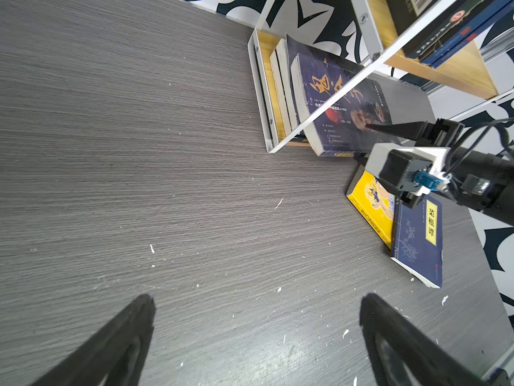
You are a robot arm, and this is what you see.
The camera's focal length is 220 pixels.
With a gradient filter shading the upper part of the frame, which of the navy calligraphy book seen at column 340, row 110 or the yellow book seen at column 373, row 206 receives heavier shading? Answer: The navy calligraphy book
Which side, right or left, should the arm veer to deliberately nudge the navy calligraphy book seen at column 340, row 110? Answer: Right
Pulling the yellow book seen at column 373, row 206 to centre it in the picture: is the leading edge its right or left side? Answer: Left
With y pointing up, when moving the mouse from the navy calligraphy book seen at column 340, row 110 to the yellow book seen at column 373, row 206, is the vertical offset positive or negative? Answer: Negative
